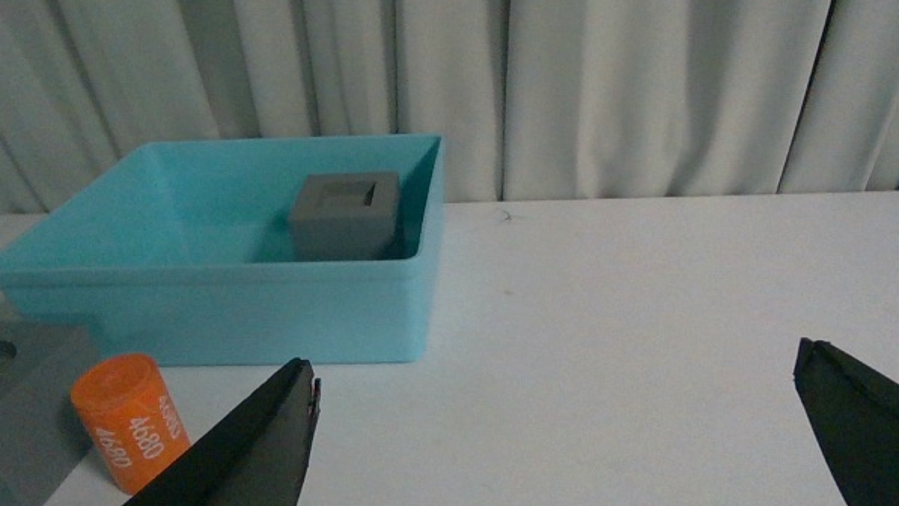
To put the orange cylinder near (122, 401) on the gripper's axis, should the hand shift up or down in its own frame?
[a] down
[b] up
a
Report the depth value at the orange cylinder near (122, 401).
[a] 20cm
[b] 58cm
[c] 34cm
c
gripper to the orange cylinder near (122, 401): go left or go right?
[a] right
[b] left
b
